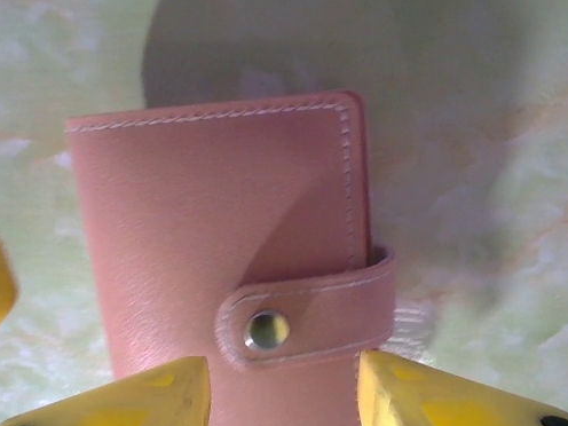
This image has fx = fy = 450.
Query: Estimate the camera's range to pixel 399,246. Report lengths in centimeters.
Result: approximately 12.6 cm
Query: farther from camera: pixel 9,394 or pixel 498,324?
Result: pixel 9,394
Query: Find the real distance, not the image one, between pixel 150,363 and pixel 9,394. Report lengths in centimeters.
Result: approximately 7.9 cm
